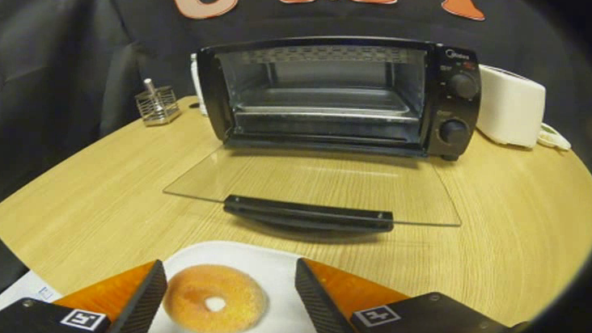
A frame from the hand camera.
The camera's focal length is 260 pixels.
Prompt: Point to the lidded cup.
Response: lidded cup not found

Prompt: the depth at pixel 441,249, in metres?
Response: 0.205 metres

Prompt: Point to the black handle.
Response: 308,213

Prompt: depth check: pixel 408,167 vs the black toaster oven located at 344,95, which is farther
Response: the black toaster oven located at 344,95

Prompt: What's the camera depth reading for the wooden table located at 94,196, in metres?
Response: 0.311 metres

